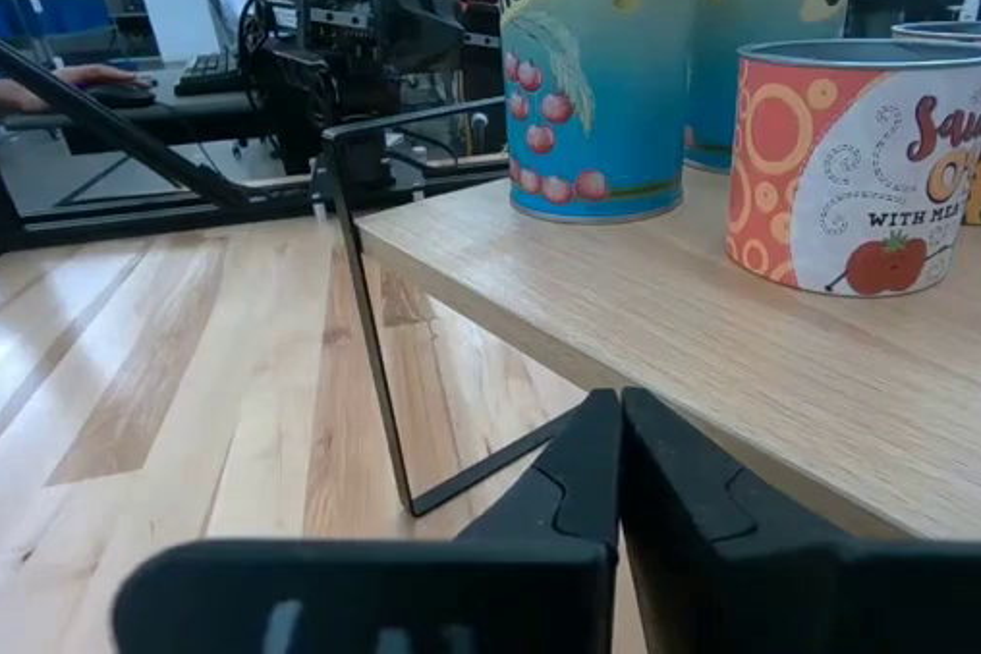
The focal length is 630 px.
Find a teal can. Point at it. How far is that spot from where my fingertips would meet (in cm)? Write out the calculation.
Where the fingertips would meet: pixel (624, 422), depth ≈ 10.9 cm
Teal can: pixel (595, 24), depth ≈ 18.6 cm
Ahead = object depth − fingertip depth = 18.6 − 10.9 = 7.7 cm
Right of the fingertips ≈ -0.1 cm
Down from the fingertips ≈ -10.5 cm
Straight-line distance = √(ahead² + right² + down²) = √(7.7² + (-0.1)² + (-10.5)²) = 13.0 cm
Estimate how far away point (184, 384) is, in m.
0.399
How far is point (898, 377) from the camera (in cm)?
13.2
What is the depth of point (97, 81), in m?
1.030
